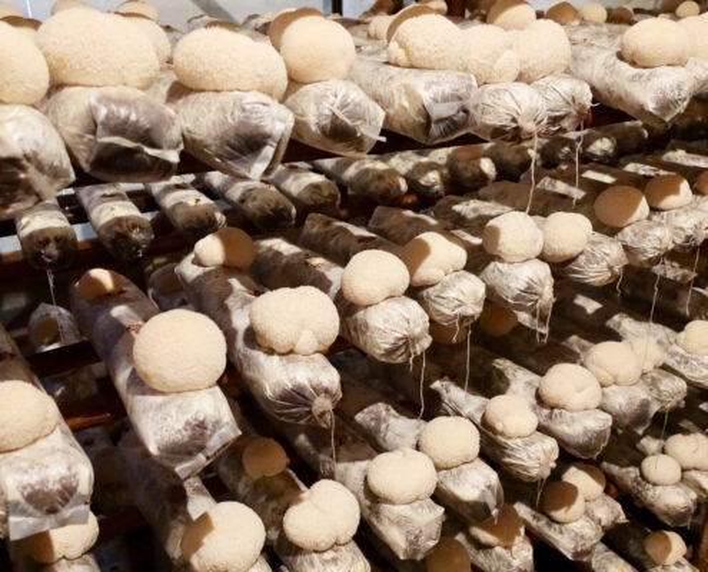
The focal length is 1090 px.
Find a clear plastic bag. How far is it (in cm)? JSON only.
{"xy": [116, 132], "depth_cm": 89.8}
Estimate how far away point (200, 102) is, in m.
0.974
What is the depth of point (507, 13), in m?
1.316
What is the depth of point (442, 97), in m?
1.037
